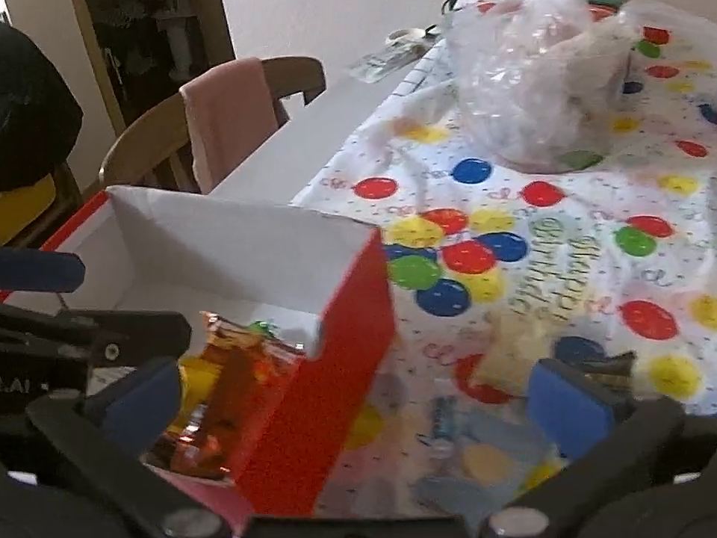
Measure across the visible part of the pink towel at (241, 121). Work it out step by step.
Real size ≈ 14.9 cm
Endpoints: (189, 134), (274, 114)
Apparent size = √((274 - 189)² + (134 - 114)²) = 87 px
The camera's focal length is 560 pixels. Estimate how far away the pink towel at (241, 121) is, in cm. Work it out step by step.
Depth = focal length × real size / apparent size = 560 × 14.9 / 87 = 95.9 cm
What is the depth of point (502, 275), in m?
0.476
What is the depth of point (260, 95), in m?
0.910
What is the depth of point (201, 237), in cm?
47.1
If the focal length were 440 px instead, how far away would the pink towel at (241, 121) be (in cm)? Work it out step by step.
Depth = focal length × real size / apparent size = 440 × 14.9 / 87 = 75.4 cm
